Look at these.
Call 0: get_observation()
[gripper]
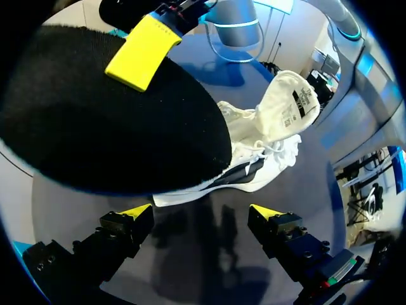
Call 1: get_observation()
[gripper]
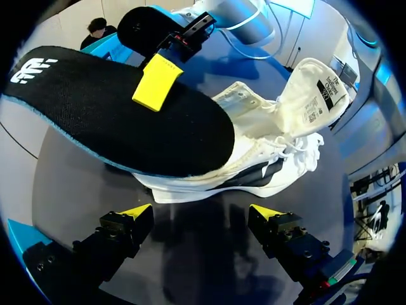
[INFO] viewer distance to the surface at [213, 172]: 11 centimeters.
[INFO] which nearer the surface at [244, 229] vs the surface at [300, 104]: The surface at [300, 104].
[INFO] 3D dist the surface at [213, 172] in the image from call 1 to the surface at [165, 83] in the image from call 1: 8 centimeters.
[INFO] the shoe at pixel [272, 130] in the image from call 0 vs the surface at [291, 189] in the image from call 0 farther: The surface at [291, 189] in the image from call 0.
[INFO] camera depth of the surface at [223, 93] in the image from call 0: 32 centimeters.
